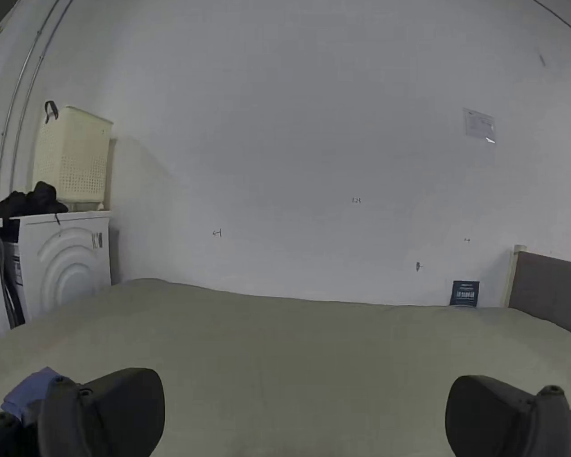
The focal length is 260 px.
| the spot at pixel column 523, row 198 depth beyond the spot at pixel column 205, row 364 (centimeters) | 49.0 |
| spatial distance the spot at pixel column 257, row 33 to the spot at pixel column 406, row 279 (centimeters) | 150.9 |
| 3D dist the spot at pixel column 100, row 340 to the spot at pixel column 205, row 364 (centimeters) | 33.3 |
| camera distance difference the spot at pixel column 250, row 195 vs the spot at pixel column 100, row 340 (centimeters) | 62.7 |
| depth of the spot at pixel column 257, row 33 (centimeters) | 113.6 |
